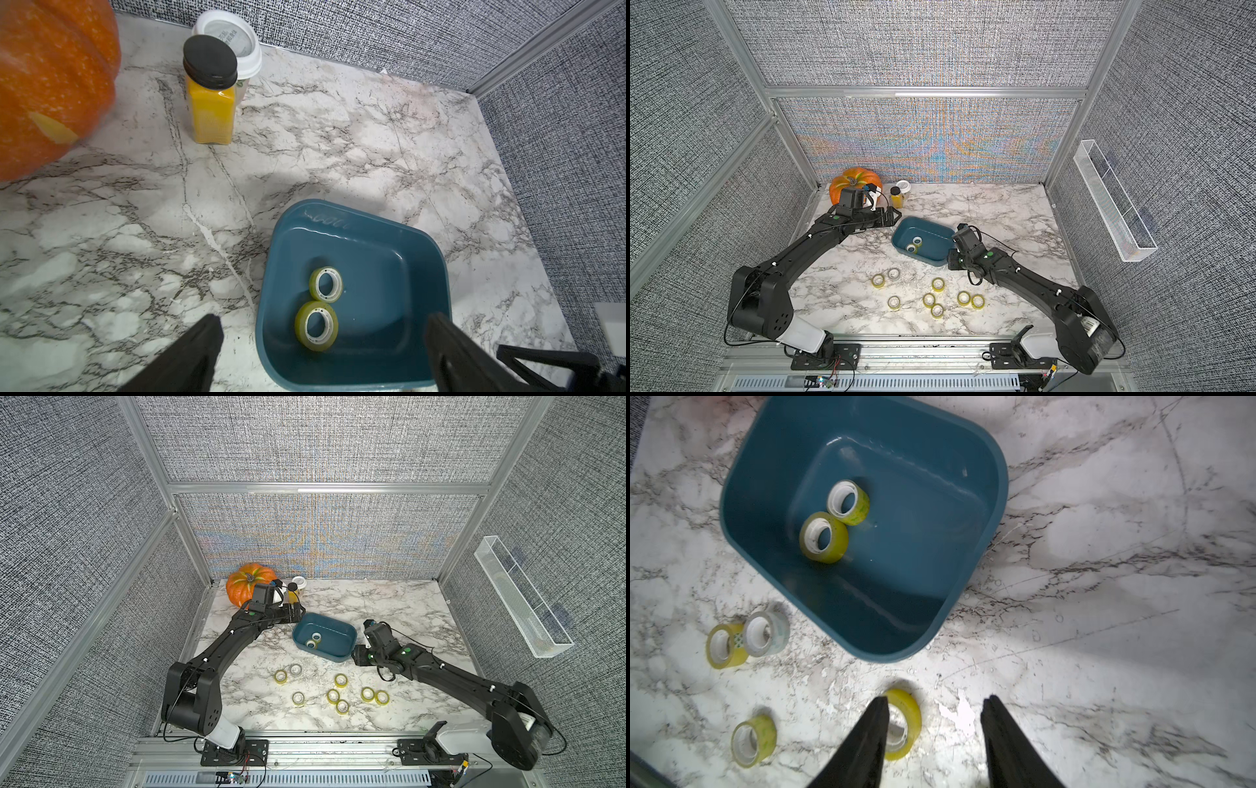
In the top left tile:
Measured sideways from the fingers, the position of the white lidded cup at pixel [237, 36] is 9.0 cm to the left.
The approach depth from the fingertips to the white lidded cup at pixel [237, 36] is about 22.8 cm.
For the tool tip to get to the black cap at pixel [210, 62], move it 9.1 cm to the left, 10.1 cm up and 14.8 cm forward.
